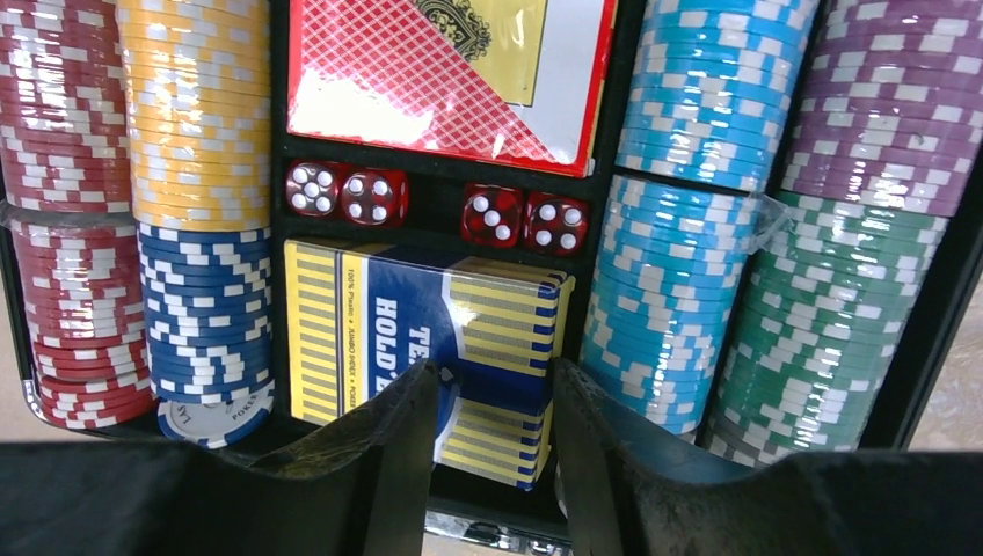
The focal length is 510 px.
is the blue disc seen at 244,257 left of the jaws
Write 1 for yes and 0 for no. 1
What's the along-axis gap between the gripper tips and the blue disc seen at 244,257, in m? Roughly 0.030m.
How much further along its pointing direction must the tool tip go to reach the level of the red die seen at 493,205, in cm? Roughly 3.6cm.
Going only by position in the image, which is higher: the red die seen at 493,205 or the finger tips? The red die seen at 493,205.
